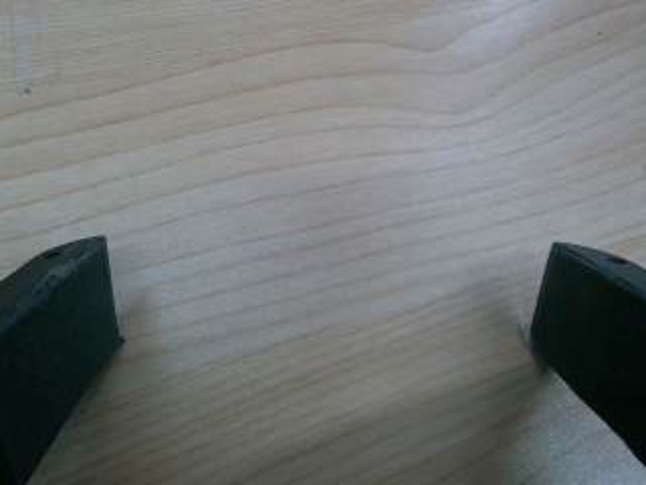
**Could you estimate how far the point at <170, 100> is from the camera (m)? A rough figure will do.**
0.12 m

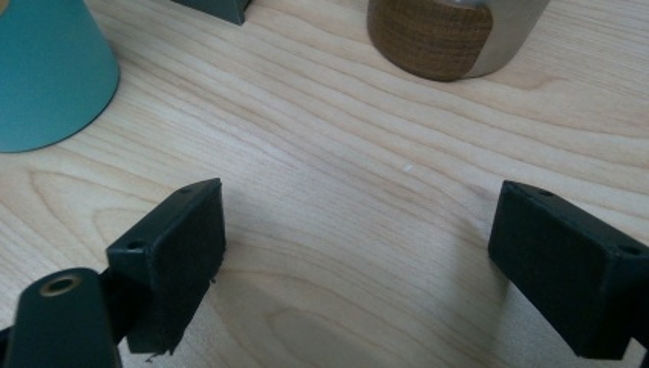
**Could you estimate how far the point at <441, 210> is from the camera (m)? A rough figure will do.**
0.11 m

